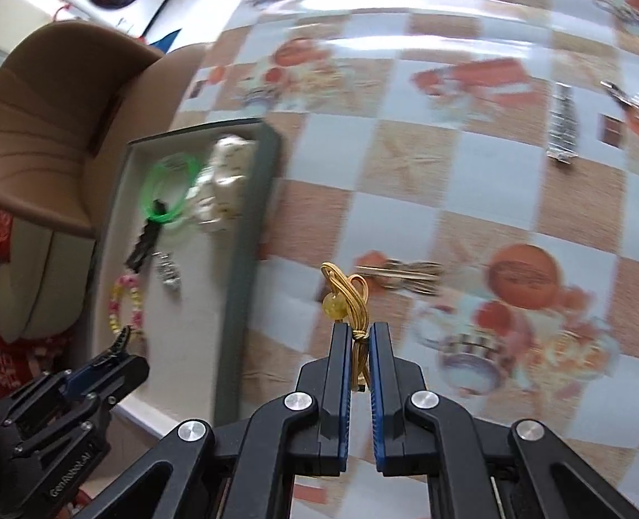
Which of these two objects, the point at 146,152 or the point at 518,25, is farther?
the point at 146,152

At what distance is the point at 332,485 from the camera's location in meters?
0.226

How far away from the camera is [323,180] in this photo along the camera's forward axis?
0.883 feet

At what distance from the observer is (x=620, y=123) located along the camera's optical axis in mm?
168

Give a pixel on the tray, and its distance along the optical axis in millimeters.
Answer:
(249, 224), 266 millimeters

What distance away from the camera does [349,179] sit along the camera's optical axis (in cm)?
25.9

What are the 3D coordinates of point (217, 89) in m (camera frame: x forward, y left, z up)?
(0.350, 0.121, 0.192)

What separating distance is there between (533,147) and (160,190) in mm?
360

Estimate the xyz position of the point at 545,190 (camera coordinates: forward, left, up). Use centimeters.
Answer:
(19.3, -15.2, 4.7)

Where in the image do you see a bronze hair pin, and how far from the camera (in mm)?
(403,272), 230 mm

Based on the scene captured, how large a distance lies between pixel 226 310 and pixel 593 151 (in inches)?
11.65

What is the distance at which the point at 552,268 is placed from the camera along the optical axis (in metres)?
0.186

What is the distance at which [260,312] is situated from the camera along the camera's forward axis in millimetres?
276

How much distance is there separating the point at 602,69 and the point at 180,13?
219.1 centimetres

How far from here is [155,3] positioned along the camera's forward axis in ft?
5.312

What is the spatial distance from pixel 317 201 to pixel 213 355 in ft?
0.526

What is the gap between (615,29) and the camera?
0.548 feet

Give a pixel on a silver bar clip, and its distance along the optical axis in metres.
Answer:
(562, 129), 0.190 metres

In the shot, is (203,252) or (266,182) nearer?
(266,182)

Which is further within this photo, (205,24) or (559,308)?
(205,24)
